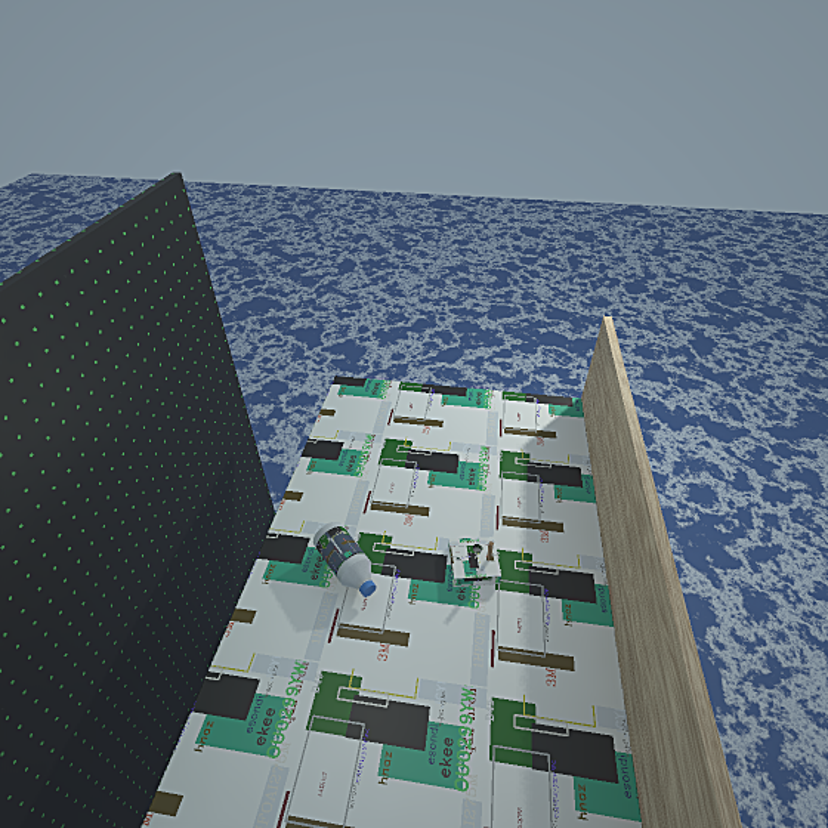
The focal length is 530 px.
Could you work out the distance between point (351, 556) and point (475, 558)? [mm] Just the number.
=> 246
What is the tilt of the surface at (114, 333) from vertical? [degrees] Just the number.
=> 0
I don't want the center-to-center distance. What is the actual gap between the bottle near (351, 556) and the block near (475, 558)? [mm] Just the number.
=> 149
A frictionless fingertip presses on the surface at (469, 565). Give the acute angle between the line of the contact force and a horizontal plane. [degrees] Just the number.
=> 90
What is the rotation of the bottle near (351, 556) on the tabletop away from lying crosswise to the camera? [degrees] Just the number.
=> 54
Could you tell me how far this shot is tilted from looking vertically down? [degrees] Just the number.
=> 49
